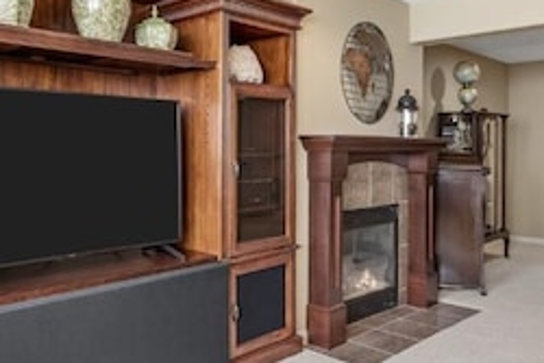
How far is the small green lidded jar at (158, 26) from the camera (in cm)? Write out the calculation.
Edges: (156, 4), (156, 49)
Real size ≈ 22.3 cm
Size in pixels = 49 − 4 = 45 px
Focal length ≈ 560 px
Depth = focal length × real size / size in pixels = 560 × 22.3 / 45 = 277.5 cm
